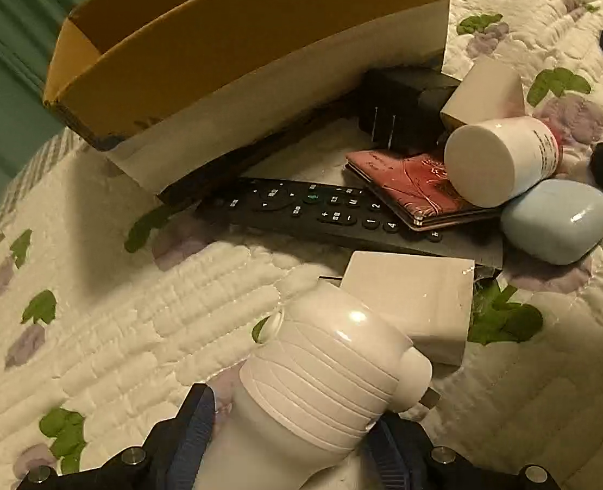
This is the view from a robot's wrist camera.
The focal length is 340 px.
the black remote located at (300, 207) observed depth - 15.8 centimetres
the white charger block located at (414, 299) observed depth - 11.5 centimetres
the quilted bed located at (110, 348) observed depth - 14.5 centimetres
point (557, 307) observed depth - 10.1 centimetres
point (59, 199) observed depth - 24.0 centimetres
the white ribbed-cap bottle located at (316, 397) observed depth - 7.5 centimetres
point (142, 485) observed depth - 5.8 centimetres
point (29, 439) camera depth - 11.3 centimetres
